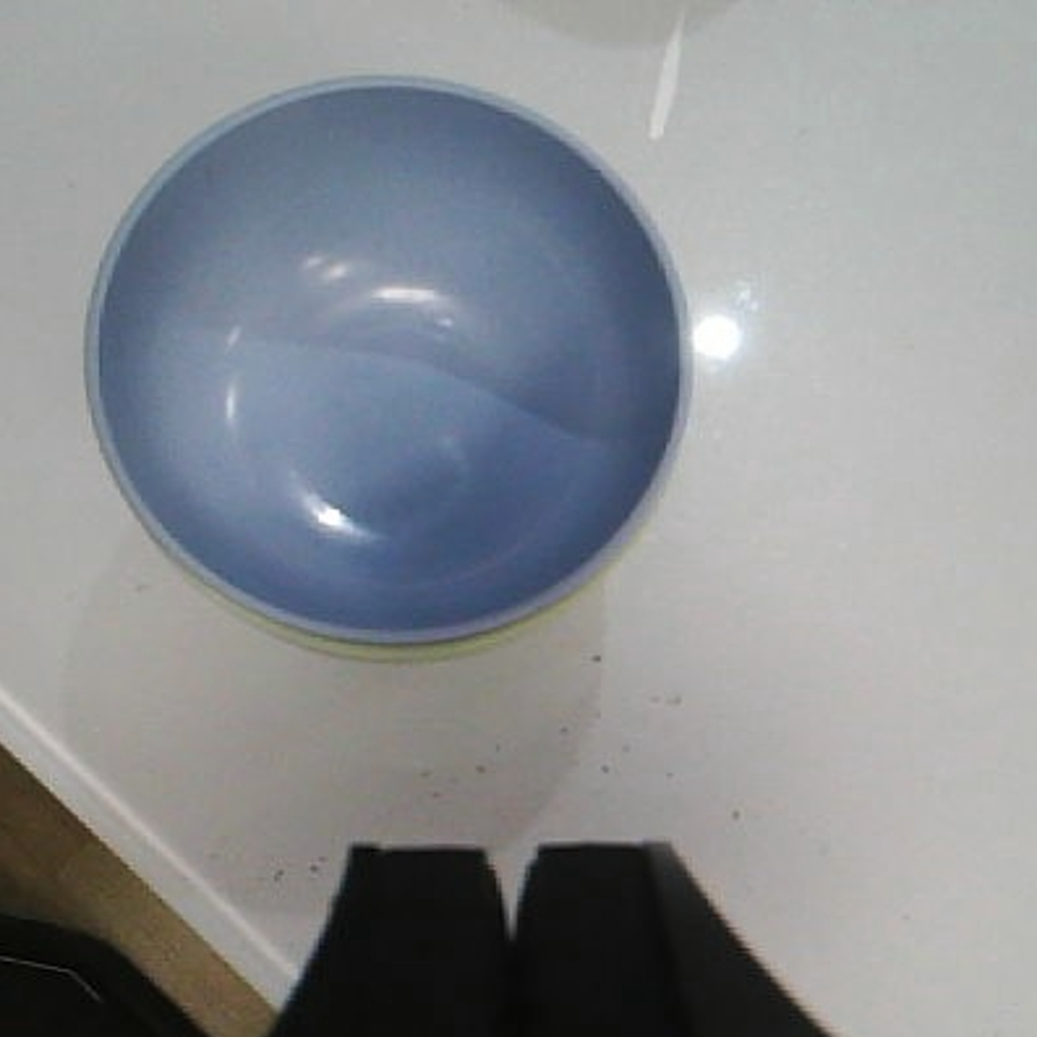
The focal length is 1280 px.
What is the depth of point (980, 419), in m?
0.36
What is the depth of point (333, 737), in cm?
33.2
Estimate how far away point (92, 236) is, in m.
0.38
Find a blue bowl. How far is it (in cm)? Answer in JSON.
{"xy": [387, 366], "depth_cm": 34.3}
